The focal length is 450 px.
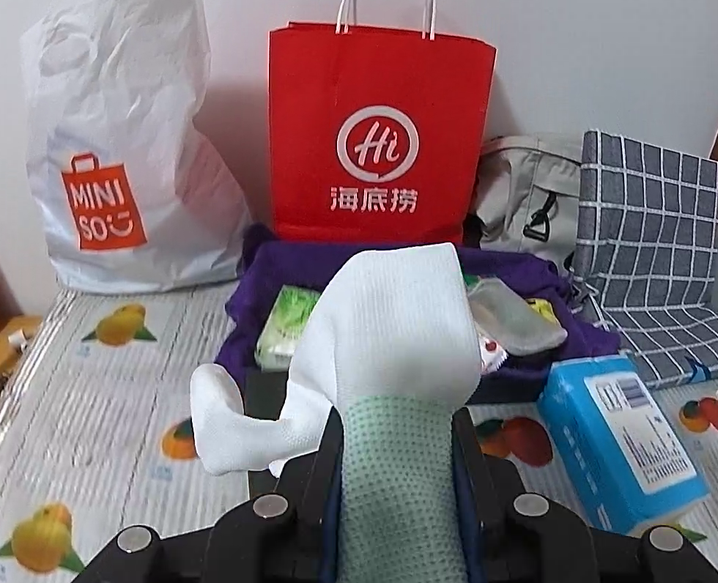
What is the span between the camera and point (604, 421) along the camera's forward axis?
299 mm

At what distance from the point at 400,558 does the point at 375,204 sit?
17.58 inches

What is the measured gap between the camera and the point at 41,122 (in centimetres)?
33.0

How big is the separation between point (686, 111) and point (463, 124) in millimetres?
435

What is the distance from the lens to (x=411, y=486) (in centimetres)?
9.1

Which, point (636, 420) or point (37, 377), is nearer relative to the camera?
point (636, 420)

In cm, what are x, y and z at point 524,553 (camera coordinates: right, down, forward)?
(2.9, 4.7, 6.6)

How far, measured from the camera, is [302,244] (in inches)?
20.03

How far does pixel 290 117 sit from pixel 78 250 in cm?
26.7

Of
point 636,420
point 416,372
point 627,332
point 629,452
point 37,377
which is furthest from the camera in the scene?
point 627,332

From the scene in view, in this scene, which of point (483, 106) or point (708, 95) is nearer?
point (483, 106)

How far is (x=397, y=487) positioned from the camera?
0.090 meters

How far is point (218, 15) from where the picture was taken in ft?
1.448

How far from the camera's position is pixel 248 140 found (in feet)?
1.783

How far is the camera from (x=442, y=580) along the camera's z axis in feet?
0.236

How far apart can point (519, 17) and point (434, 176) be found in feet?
0.812

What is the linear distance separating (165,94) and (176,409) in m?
0.273

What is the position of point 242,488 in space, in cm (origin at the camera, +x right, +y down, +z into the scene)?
(-9.0, 14.6, 30.5)

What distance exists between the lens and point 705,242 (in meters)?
0.486

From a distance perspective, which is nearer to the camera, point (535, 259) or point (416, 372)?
point (416, 372)

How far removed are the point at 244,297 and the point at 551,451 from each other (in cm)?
31.6

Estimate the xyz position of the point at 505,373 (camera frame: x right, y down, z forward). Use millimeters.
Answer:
(121, 68, 354)

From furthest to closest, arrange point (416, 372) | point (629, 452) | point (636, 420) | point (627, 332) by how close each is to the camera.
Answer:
point (627, 332) → point (636, 420) → point (629, 452) → point (416, 372)
